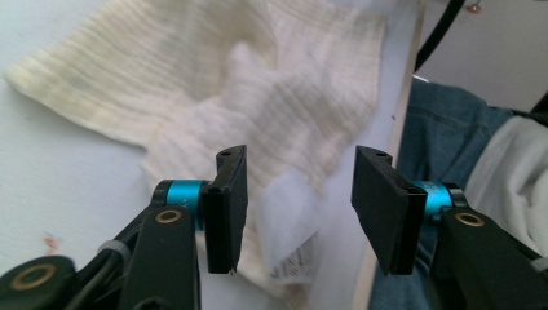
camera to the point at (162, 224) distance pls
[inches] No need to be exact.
3
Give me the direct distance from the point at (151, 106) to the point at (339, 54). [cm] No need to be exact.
16
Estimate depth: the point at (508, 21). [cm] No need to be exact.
132
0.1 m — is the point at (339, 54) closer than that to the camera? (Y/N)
N
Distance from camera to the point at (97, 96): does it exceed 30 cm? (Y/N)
N
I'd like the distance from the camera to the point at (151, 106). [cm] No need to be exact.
20
